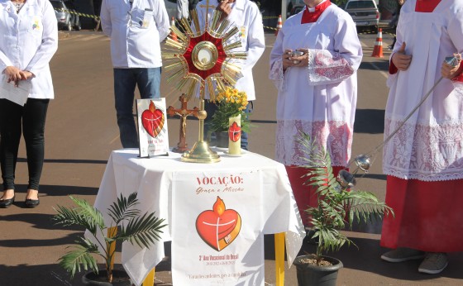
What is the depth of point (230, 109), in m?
5.10
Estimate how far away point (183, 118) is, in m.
5.08
